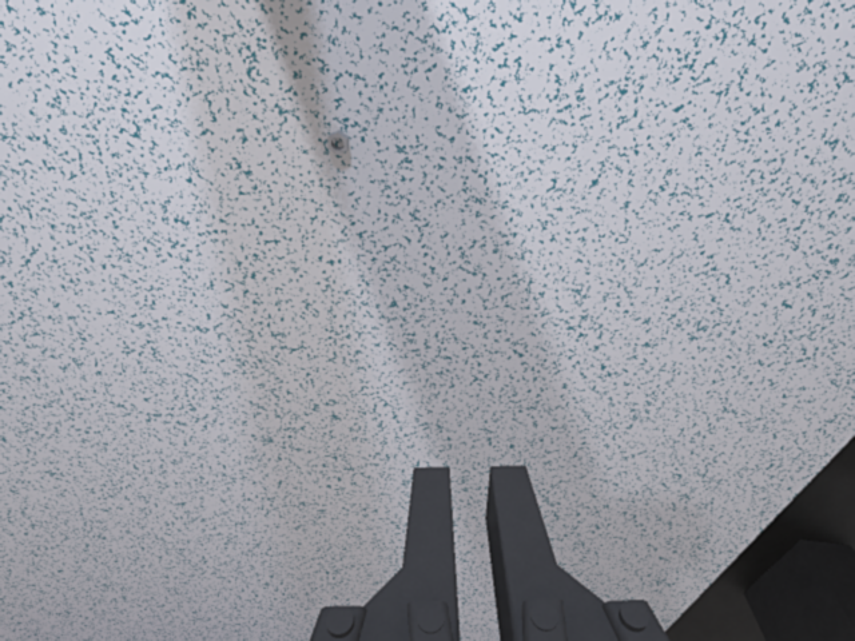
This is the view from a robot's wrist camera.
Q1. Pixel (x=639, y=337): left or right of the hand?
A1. right

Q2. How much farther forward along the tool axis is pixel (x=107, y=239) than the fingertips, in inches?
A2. 11.2 inches.

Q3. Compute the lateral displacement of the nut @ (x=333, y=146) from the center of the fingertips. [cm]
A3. Maybe 6.7 centimetres left.

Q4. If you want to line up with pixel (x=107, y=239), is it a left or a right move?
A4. Left, as far as I can tell.

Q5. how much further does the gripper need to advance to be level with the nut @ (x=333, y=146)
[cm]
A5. Roughly 27.5 centimetres ahead of the tips.

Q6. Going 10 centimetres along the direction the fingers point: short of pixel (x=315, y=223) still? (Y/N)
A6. Y

